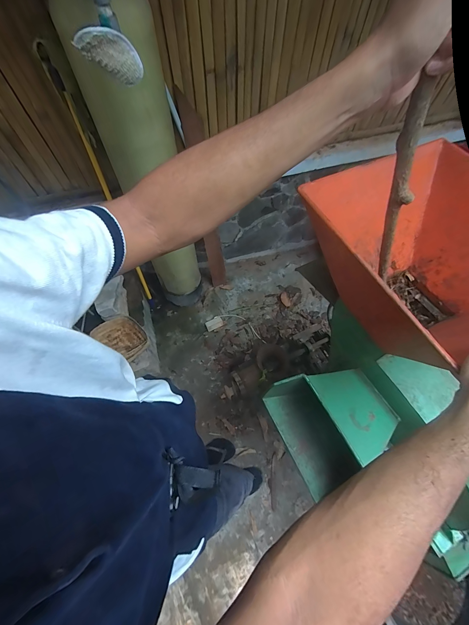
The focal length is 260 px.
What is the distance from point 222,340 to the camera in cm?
167.9

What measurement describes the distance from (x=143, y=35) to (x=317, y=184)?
0.654 metres

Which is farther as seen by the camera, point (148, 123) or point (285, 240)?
point (285, 240)

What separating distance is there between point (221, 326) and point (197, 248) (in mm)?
572

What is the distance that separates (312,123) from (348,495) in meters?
0.362

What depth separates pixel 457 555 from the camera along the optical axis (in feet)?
2.207

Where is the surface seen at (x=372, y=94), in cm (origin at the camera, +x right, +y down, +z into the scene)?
(12.2, -19.3, 23.1)

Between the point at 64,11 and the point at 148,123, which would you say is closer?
the point at 64,11

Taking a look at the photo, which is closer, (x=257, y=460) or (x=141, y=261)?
(x=141, y=261)

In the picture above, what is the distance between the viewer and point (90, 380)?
31.4 cm

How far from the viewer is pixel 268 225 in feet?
5.880

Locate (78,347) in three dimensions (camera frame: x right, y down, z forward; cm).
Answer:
(-15.6, 3.5, 26.2)

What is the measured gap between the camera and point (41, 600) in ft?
0.477

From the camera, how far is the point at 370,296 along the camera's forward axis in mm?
486

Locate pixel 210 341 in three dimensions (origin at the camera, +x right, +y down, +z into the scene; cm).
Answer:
(-15.2, 18.9, 167.7)

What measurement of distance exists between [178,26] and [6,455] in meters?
1.289

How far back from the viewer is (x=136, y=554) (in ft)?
0.783

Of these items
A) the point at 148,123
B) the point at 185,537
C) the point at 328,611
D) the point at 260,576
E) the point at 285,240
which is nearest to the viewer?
the point at 328,611

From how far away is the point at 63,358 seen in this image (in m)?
0.256

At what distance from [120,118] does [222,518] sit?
1.233m

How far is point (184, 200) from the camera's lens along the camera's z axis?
0.284 metres

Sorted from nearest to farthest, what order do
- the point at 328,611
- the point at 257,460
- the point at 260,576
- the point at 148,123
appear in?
1. the point at 328,611
2. the point at 260,576
3. the point at 148,123
4. the point at 257,460

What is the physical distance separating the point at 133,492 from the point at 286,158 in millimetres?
376
